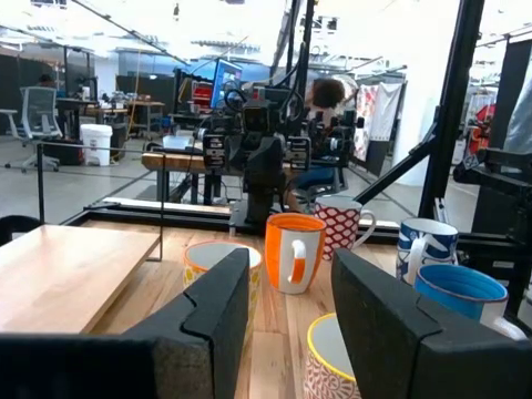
Compared with the orange-patterned mug at pixel column 306, row 237, the jaws are further to the left in the image.
Relative to the orange-patterned mug at pixel column 306, row 237, the patterned mug at pixel column 328, row 381 in camera depth is closer.
As seen in the photo, from the patterned mug at pixel column 328, row 381 the gripper is off to the left.
Looking at the image, the patterned mug at pixel column 328, row 381 is positioned relative to the orange-patterned mug at pixel column 306, row 237 in this vertical direction: down.
